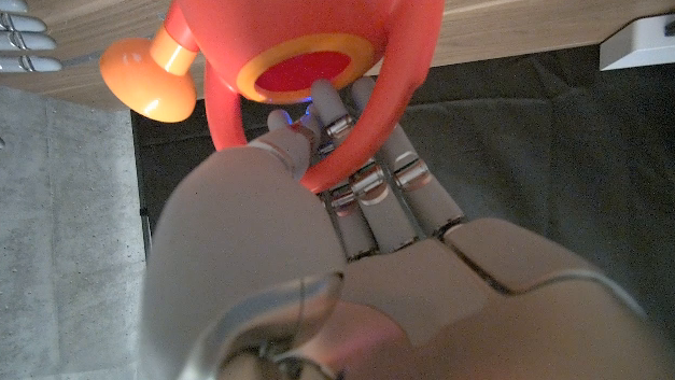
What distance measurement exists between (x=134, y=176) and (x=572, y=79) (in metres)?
1.261

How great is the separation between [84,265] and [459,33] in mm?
1156

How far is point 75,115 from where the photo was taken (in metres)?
0.735

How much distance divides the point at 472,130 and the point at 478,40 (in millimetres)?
152

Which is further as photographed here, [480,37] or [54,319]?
[54,319]

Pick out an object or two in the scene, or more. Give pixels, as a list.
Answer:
- can (314, 43)

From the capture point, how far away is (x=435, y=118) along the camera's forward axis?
1.728 feet

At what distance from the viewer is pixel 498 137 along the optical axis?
0.495 meters

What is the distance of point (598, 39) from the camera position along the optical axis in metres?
0.449

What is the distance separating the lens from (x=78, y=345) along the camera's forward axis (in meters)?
0.716

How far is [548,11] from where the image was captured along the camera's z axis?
37.3 cm

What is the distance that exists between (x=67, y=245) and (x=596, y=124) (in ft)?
4.407

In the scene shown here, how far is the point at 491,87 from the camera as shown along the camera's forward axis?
1.643 ft

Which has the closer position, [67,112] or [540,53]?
[540,53]

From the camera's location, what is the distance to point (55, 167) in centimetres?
68.4

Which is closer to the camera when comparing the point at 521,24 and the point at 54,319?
the point at 521,24

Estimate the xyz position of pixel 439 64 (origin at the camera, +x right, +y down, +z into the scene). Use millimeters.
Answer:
(217, -247, 523)

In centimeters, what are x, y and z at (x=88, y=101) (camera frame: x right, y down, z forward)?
(-76.4, -24.8, 72.0)
